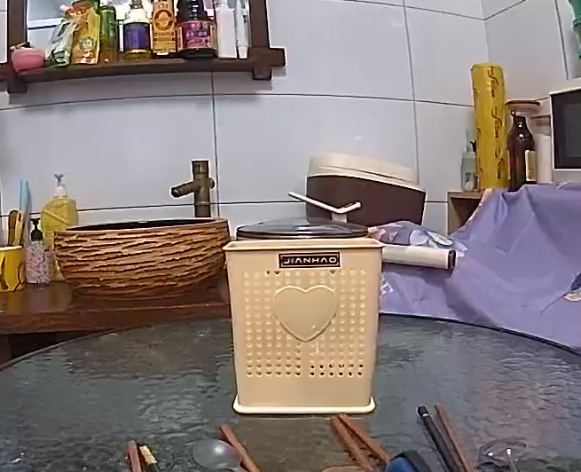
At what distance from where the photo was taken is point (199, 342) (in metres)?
0.758

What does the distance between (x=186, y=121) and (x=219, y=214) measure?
26.8 centimetres

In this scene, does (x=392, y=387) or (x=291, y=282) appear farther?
(x=392, y=387)

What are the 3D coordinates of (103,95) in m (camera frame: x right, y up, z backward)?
(-0.490, 0.393, -1.382)

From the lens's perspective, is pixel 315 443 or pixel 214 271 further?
pixel 214 271

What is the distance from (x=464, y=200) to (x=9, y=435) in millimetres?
1401

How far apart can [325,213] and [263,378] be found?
861 millimetres

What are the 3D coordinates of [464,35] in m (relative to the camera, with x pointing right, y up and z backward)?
(0.583, 0.644, -1.616)

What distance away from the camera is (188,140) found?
4.732ft

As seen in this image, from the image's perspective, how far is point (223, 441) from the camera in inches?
15.58

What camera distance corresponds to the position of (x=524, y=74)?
146.8 centimetres

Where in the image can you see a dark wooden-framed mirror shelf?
[137,67]

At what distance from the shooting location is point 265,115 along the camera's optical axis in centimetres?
148.7

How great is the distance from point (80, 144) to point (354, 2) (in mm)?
903

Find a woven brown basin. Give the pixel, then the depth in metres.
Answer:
(140, 258), 1.006 metres

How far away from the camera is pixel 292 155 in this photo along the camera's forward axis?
1511mm

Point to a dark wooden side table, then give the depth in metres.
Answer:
(25, 320), 0.930 metres

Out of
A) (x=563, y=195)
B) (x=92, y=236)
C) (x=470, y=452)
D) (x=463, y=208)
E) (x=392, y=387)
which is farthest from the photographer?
(x=463, y=208)

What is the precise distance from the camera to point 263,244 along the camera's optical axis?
1.560ft

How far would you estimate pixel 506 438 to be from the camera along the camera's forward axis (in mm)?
426
